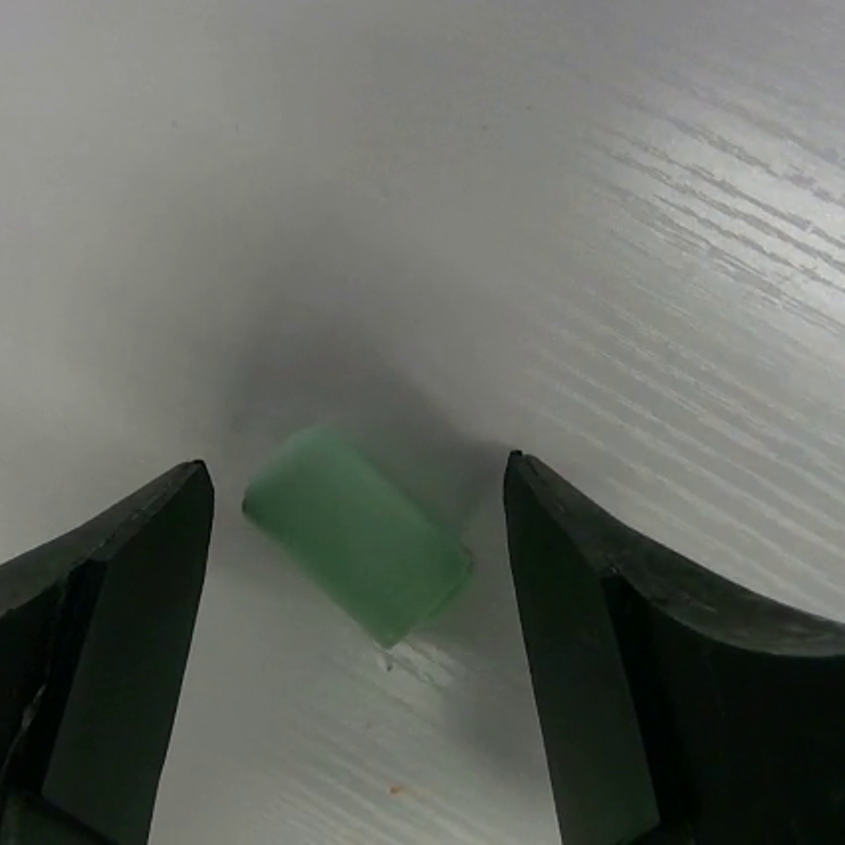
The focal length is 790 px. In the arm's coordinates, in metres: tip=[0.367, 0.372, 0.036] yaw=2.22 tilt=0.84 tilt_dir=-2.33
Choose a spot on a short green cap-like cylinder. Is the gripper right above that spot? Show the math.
Short green cap-like cylinder: pixel (358, 530)
Where the gripper would land: (357, 476)
Gap right in the picture ~ 0.001 m
Gap up in the picture ~ -0.008 m
Picture right, in the arm's axes = (cos(yaw), sin(yaw)) = (cos(2.22), sin(2.22)) = (-0.605, 0.797)
Picture up, in the arm's axes = (-sin(yaw), cos(yaw)) = (-0.797, -0.605)
Move = gap right * picture right + gap up * picture up = 0.001 * (-0.605, 0.797) + (-0.008) * (-0.797, -0.605) = (0.006, 0.006) m
Target = tip + move = (0.367, 0.372) + (0.006, 0.006) = (0.373, 0.378) m
Length of the move = sqrt(0.006**2 + 0.006**2) = 0.008 m
Lined up (within 0.02 m)? 0.008 < 0.02, so yes
